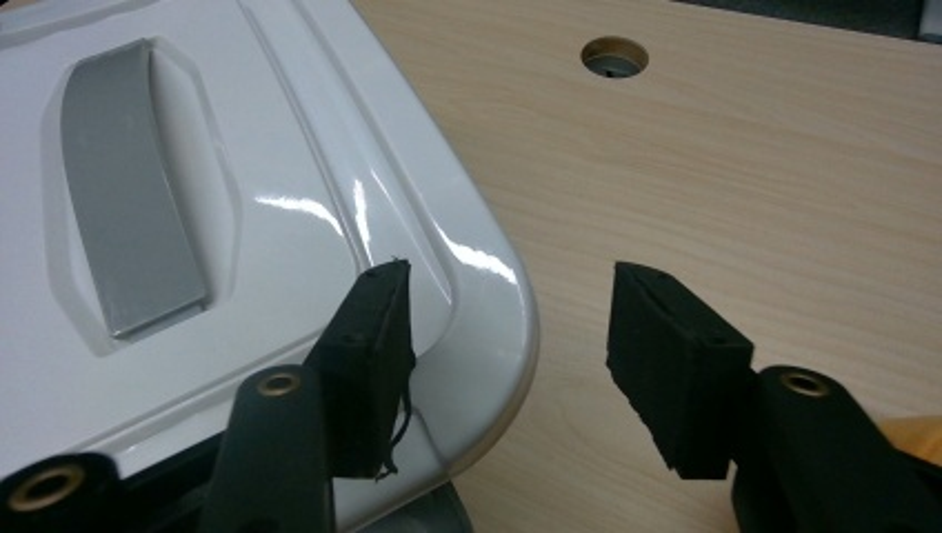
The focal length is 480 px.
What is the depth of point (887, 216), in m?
0.274
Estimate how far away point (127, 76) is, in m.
0.199
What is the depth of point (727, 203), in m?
0.285
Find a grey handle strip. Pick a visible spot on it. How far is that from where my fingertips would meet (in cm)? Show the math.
Where the fingertips would meet: at (507, 303), depth ≈ 11.2 cm
Grey handle strip: at (143, 260), depth ≈ 16.5 cm
Ahead = object depth − fingertip depth = 16.5 − 11.2 = 5.3 cm
Right of the fingertips ≈ -12.1 cm
Down from the fingertips ≈ -1.1 cm
Total distance = √(ahead² + right² + down²) = √(5.3² + (-12.1)² + (-1.1)²) = 13.3 cm
